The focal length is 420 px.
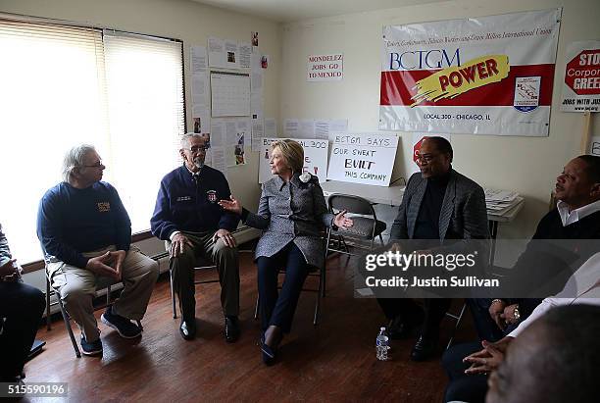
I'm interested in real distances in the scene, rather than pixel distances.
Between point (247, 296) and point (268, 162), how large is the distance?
177cm

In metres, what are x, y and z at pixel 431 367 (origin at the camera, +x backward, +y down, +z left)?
(-2.43, 0.96, -0.76)

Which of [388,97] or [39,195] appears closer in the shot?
[39,195]

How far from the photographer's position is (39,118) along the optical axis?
2754 millimetres

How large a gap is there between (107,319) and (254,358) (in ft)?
3.43

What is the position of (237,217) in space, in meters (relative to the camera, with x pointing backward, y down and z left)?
(-3.00, 0.11, 0.45)

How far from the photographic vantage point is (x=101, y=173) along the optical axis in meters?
2.62

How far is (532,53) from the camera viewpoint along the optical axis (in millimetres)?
3301

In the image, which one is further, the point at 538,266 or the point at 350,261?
the point at 350,261

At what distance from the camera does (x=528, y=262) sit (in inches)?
84.1

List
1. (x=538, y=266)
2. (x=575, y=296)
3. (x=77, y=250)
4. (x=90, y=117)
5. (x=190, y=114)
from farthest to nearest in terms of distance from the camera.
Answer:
(x=190, y=114)
(x=90, y=117)
(x=77, y=250)
(x=538, y=266)
(x=575, y=296)

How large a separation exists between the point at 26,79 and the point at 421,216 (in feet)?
8.68

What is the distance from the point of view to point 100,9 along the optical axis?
297 centimetres

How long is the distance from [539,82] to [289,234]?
234 centimetres

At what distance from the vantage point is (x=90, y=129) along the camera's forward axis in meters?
3.05

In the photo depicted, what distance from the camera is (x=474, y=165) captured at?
372 cm

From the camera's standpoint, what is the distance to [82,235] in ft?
8.41

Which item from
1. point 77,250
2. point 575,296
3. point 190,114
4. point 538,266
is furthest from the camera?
point 190,114

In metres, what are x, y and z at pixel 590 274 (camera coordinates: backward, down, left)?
(-1.58, 0.27, -1.09)

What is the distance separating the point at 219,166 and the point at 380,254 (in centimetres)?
206

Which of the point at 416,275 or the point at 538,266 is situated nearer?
the point at 538,266

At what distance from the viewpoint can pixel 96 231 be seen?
2.61 m

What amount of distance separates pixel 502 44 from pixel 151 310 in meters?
3.45
